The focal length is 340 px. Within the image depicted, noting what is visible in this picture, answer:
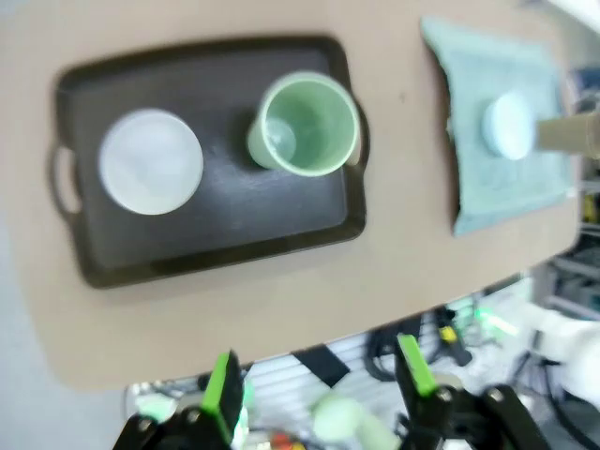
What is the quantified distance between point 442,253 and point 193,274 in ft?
1.544

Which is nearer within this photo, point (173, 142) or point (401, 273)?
point (173, 142)

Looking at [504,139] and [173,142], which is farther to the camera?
[504,139]

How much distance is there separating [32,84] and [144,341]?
14.97 inches

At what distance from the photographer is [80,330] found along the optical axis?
0.384 metres

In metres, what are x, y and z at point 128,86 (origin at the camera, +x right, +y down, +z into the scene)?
(-0.208, -0.183, 0.366)

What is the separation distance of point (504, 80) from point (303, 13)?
424mm

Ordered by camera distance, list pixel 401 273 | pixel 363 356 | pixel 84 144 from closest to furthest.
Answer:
pixel 84 144
pixel 401 273
pixel 363 356

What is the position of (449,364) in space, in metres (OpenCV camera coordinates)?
(0.441, 0.375, 0.849)

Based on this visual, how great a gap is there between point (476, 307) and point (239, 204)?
72.9 cm

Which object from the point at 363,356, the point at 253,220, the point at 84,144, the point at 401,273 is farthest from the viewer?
the point at 363,356

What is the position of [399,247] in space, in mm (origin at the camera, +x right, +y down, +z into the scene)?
(187, 28, 583)

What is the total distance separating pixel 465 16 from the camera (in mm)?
514

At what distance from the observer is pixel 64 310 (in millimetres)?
372

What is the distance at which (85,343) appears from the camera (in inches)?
15.31

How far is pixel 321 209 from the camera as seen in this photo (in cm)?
50.2

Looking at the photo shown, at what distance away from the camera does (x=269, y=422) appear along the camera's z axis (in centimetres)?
68.3

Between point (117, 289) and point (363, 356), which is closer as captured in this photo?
point (117, 289)

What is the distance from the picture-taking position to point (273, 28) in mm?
427

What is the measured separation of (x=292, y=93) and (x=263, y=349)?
0.372 m

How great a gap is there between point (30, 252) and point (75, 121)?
0.177m

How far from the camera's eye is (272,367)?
2.197 feet

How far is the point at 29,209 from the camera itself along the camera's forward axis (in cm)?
33.8
